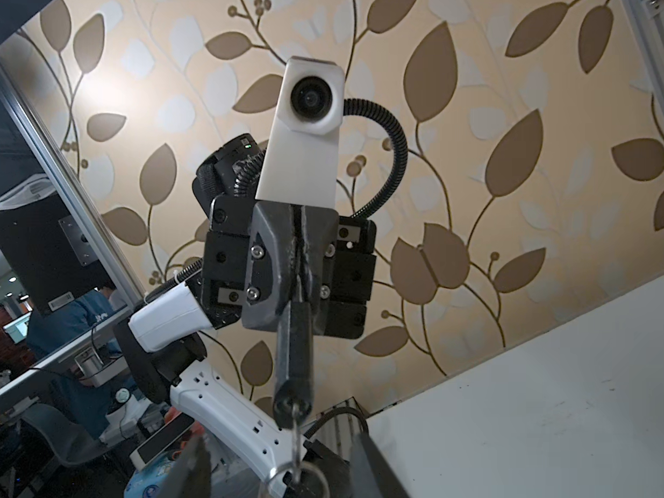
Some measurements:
**Question:** Find the distance between the surface at (51, 248) and the camera. In cm, please. No need to be exact.
**Answer:** 74 centimetres

**Question:** What's the depth of the surface at (325, 18) in this frame (cm)? No need to be exact.
**Answer:** 65 centimetres

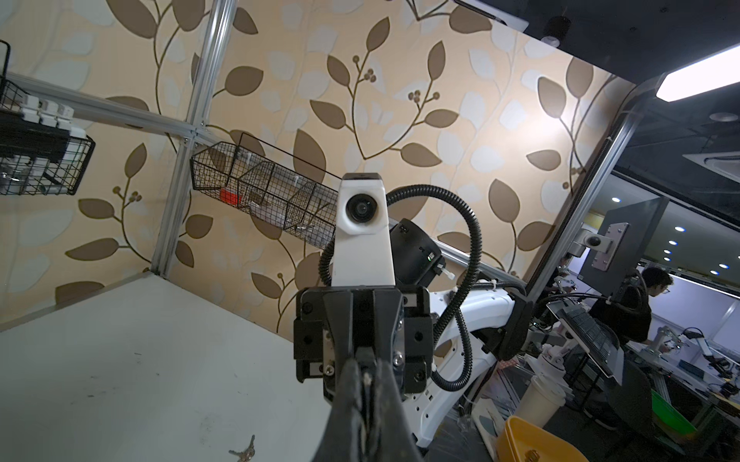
**Question:** Find the distance between the surface at (155, 104) and the camera. In cm, please. No need to be exact.
**Answer:** 62 centimetres

**Question:** What's the depth of the surface at (83, 72) in this frame (cm)? No need to be exact.
**Answer:** 47 centimetres

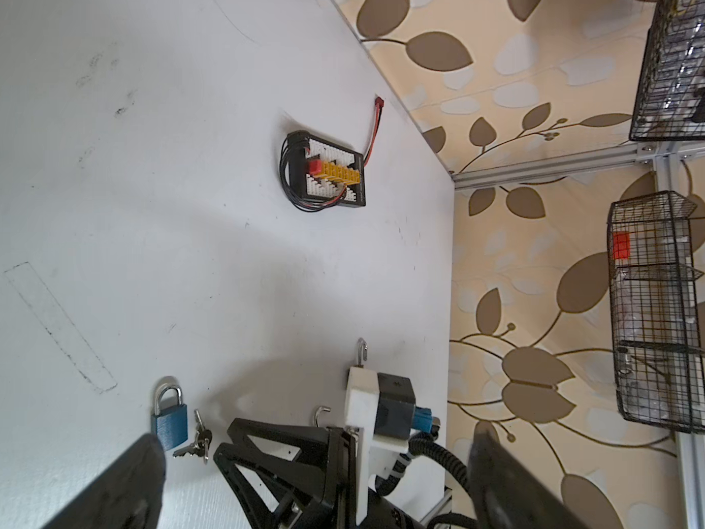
**Question:** Find the distance between the surface at (320, 503) and the camera. In cm, please. No need to be exact.
**Answer:** 22 centimetres

**Question:** What's the depth of the surface at (674, 208) in this frame (cm)? No need to be exact.
**Answer:** 73 centimetres

